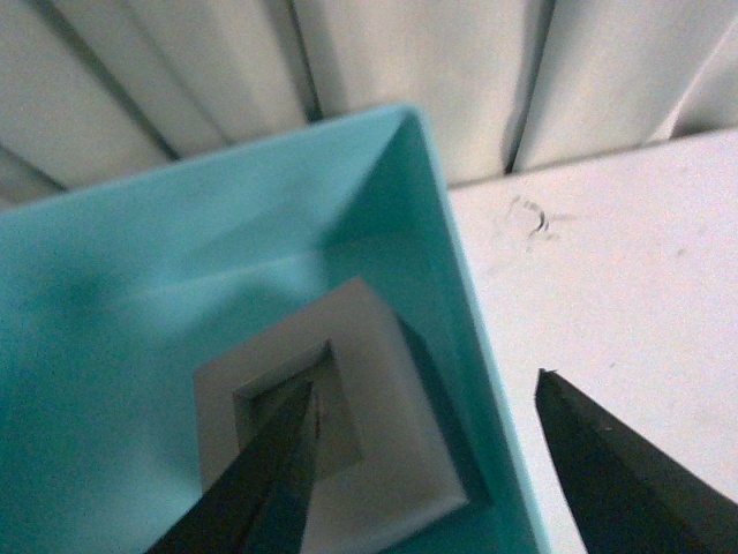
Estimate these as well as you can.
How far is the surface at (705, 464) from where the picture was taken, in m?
I'd estimate 0.228 metres.
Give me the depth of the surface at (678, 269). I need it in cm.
It's 27.1 centimetres away.
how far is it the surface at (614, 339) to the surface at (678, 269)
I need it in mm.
roughly 61 millimetres
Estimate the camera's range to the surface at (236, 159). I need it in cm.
Roughly 23.4 centimetres.
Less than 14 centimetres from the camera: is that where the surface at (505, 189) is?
no
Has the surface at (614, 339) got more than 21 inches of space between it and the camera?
no
